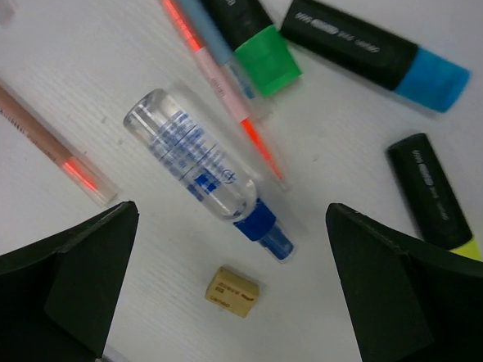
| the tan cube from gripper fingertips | 9.8 centimetres |
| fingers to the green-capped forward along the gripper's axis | 8.7 centimetres |
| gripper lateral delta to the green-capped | right: 0.8 centimetres |
